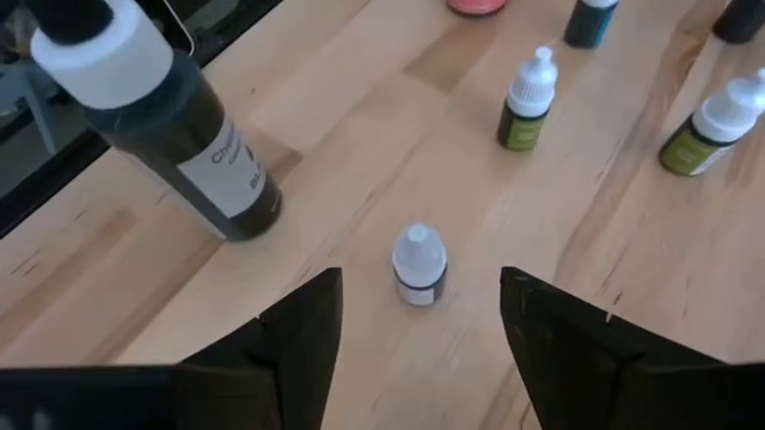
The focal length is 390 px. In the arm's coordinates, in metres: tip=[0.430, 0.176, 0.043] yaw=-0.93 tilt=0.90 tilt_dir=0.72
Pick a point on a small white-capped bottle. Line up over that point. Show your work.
Small white-capped bottle: pixel (418, 265)
Where the gripper would land: (428, 324)
Error right in the picture ≈ -0.002 m
Error up in the picture ≈ 0.008 m
Picture right, in the arm's axes = (cos(yaw), sin(yaw)) = (cos(-0.93), sin(-0.93)) = (0.598, -0.802)
Picture up, in the arm's axes = (-sin(yaw), cos(yaw)) = (0.802, 0.598)
Move = error right × picture right + error up × picture up = -0.002 × (0.598, -0.802) + 0.008 × (0.802, 0.598) = (0.005, 0.006) m
New position = tip + move = (0.430, 0.176) + (0.005, 0.006) = (0.435, 0.182) m
Length of the move = √(0.005² + 0.006²) = 0.008 m
Already lined up (within 0.02 m)? 0.008 < 0.02, so yes
